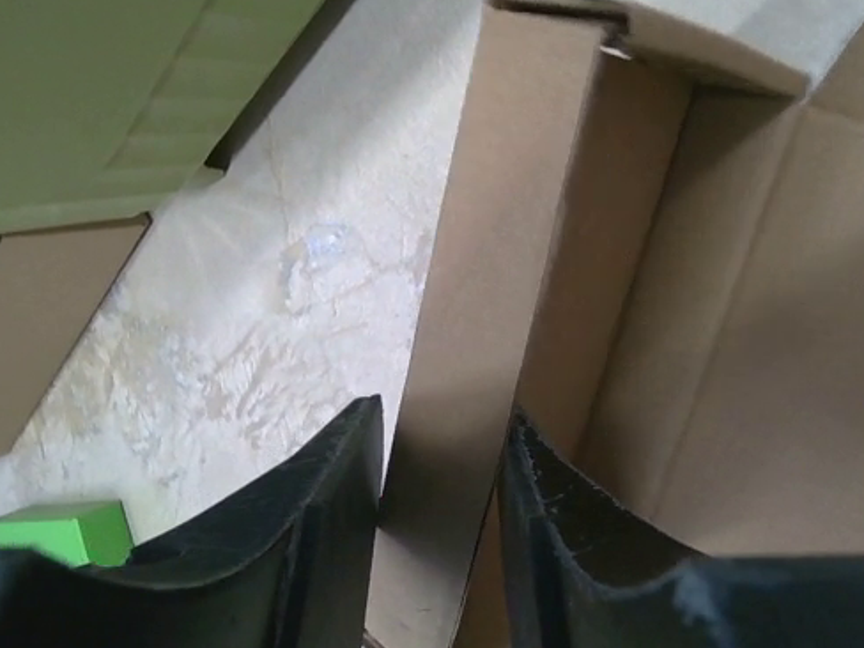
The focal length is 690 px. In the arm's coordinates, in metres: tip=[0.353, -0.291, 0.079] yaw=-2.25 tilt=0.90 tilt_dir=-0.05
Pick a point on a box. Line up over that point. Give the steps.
Box: at (751, 291)
Spot straight below the gripper: (574, 360)
Error right in the picture ≈ 0.047 m
Error up in the picture ≈ 0.023 m
Picture right, in the arm's axes = (cos(yaw), sin(yaw)) = (cos(-2.25), sin(-2.25)) = (-0.628, -0.778)
Picture up, in the arm's axes = (-sin(yaw), cos(yaw)) = (0.778, -0.628)
Move = error right × picture right + error up × picture up = 0.047 × (-0.628, -0.778) + 0.023 × (0.778, -0.628) = (-0.012, -0.051) m
Target = tip + move = (0.353, -0.291) + (-0.012, -0.051) = (0.341, -0.342) m
Distance to move = √((-0.012)² + (-0.051)²) = 0.052 m
Lined up to begin with (within 0.02 m)? 0.052 ≥ 0.02, so no
